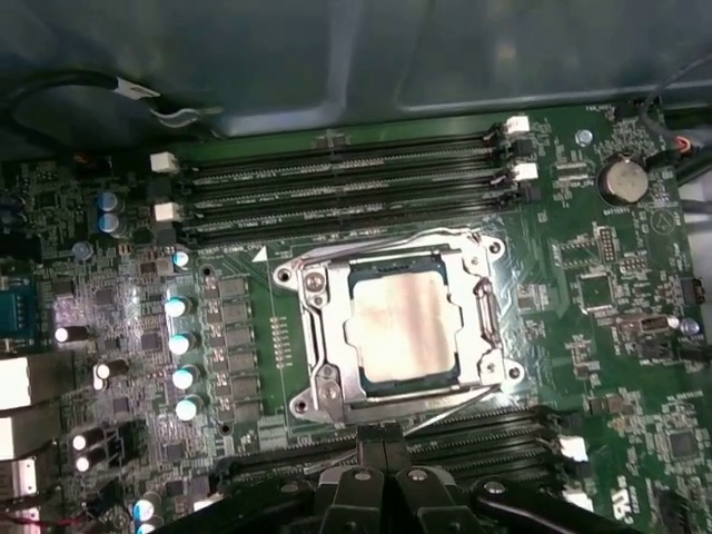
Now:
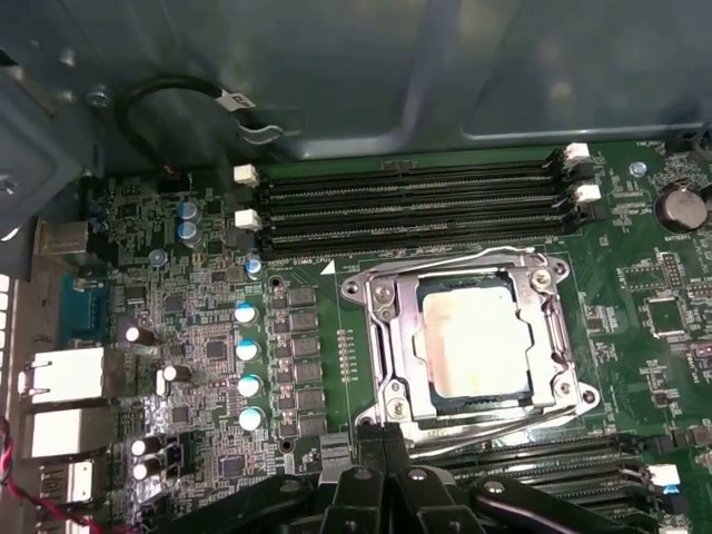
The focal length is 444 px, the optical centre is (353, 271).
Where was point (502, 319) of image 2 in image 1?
[433, 303]
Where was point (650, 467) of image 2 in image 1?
[560, 439]
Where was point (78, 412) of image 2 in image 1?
[9, 420]
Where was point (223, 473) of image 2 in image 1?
[166, 456]
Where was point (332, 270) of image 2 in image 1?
[264, 257]
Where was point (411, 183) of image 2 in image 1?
[344, 161]
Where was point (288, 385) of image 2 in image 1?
[224, 373]
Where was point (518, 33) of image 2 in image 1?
[439, 15]
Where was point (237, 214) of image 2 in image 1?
[157, 207]
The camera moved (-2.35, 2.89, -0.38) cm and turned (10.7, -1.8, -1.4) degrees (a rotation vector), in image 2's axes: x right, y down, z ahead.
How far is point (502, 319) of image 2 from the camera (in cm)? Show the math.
In image 1: (433, 303)
Lens distortion: small
Without the rotation = (433, 303) rotated by (-10.7, 1.8, 1.4) degrees = (448, 391)
Parallax in y = 391 - 319 = 72 px
Pixels from centre = 391 - 271 = 120 px
Depth = (focal length * move down - pixels from centre * move ahead) / parallax = (444 * 2.89 - 120 * (-0.38)) / 72 = (1283.16 - (-45.6)) / 72 = 1328.76 / 72 = 18.5 cm
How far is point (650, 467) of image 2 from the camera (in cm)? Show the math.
In image 1: (560, 439)
Lens distortion: small
Without the rotation = (560, 439) rotated by (-10.7, 1.8, 1.4) degrees = (593, 552)
Parallax in y = 552 - 467 = 85 px
Pixels from centre = 552 - 271 = 281 px
Depth = (focal length * move down - pixels from centre * move ahead) / parallax = (444 * 2.89 - 281 * (-0.38)) / 85 = (1283.16 - (-106.78)) / 85 = 1389.94 / 85 = 16.4 cm
